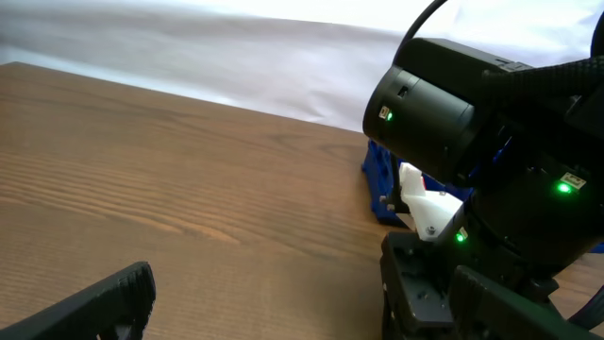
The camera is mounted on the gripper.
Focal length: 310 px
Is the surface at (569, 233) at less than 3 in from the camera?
nope
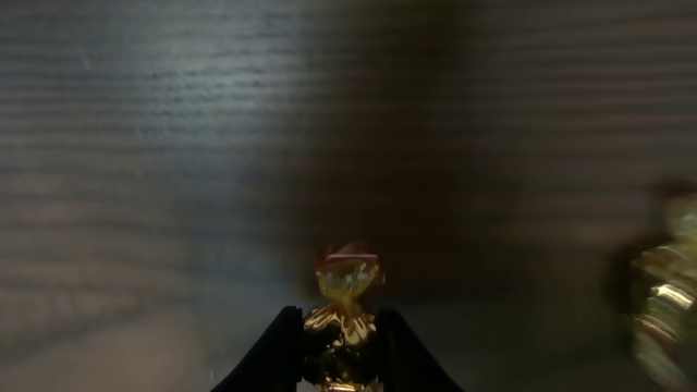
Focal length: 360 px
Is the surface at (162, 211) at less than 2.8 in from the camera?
nope
